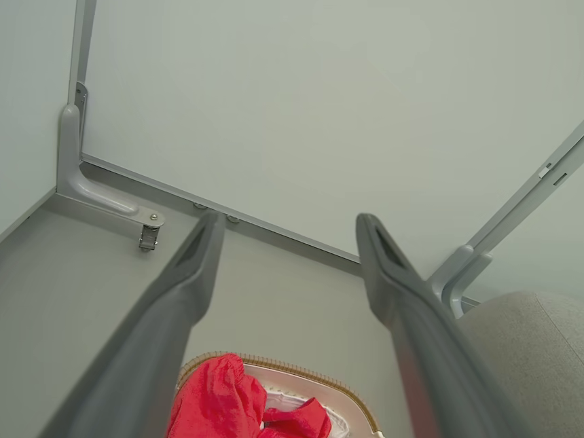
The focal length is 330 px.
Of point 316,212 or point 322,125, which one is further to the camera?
point 316,212

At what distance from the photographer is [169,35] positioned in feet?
1.90

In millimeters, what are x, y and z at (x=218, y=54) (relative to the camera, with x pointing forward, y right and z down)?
(602, -137, -309)

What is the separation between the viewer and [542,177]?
769mm

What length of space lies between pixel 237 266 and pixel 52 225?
0.40 meters

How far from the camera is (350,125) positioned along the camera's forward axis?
0.69 m

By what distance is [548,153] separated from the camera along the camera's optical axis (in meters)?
0.73

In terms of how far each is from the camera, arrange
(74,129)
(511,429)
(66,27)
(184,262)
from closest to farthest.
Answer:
(511,429), (184,262), (66,27), (74,129)

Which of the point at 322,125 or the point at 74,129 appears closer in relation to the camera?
the point at 74,129

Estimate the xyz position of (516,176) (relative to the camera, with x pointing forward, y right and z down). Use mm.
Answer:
(761, 513, -98)

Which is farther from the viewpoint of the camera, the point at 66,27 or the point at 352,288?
the point at 352,288

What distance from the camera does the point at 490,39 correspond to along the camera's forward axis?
588 mm

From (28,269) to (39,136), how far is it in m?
0.24

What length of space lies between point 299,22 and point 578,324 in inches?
27.58

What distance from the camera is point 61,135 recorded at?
54.8 centimetres

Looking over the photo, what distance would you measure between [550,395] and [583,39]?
2.029 feet

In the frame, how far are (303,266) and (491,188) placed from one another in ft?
1.61

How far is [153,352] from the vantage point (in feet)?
0.21

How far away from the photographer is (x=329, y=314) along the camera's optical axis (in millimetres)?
811

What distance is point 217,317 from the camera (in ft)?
2.19

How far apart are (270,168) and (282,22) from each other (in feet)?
0.96

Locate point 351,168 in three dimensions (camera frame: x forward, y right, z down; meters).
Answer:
(0.746, 0.134, -0.114)

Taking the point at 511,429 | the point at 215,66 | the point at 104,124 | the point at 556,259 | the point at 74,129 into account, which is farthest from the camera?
the point at 556,259
